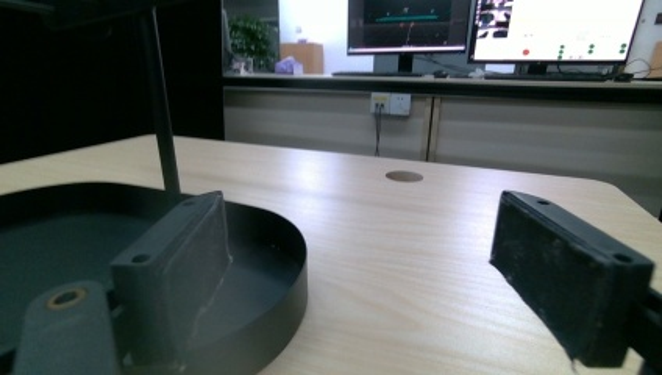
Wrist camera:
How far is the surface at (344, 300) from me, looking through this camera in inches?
8.2 in.

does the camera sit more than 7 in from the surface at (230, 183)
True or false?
True.

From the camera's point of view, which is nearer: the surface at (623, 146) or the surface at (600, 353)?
The surface at (600, 353).

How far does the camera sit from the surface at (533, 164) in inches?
48.8 in.

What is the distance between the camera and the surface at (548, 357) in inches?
6.6 in.

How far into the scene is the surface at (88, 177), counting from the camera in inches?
17.2 in.

